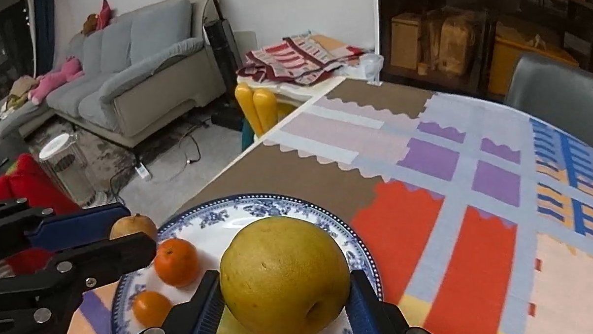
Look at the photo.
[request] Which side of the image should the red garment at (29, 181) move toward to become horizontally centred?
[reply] right
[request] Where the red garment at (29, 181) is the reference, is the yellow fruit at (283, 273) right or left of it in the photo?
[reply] right
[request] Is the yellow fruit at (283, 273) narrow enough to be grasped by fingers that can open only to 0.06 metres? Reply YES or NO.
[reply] YES
